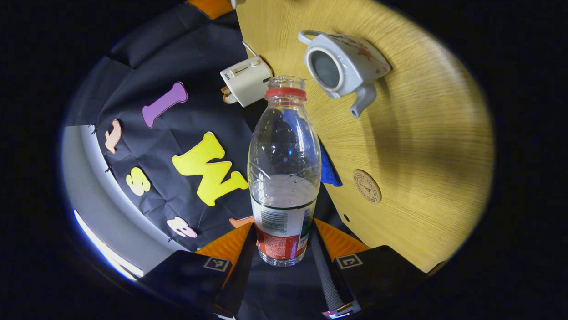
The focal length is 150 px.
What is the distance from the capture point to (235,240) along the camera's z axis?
0.096 metres

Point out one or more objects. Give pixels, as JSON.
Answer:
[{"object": "teapot", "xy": [344, 63]}, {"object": "clear water bottle", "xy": [285, 177]}, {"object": "round coaster", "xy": [367, 186]}]

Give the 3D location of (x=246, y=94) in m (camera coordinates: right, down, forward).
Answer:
(-0.115, -0.229, 0.396)

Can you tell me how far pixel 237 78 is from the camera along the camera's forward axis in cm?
35.1

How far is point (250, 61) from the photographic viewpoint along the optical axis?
0.363 m

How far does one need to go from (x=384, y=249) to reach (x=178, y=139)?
0.872 m

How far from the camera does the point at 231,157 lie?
645 mm

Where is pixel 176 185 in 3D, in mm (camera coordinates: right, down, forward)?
(-626, 163, 665)

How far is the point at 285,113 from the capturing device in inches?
3.76

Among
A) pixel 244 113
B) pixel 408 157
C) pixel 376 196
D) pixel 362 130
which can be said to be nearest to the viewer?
pixel 408 157

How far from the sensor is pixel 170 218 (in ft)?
2.359

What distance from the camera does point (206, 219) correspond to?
72.3 cm

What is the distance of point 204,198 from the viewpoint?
2.236ft

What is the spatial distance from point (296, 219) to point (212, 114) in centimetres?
69.7

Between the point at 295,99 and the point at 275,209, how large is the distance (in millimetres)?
89

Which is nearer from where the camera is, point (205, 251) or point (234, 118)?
point (205, 251)

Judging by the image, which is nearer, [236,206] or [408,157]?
[408,157]

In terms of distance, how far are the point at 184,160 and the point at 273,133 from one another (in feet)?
2.477
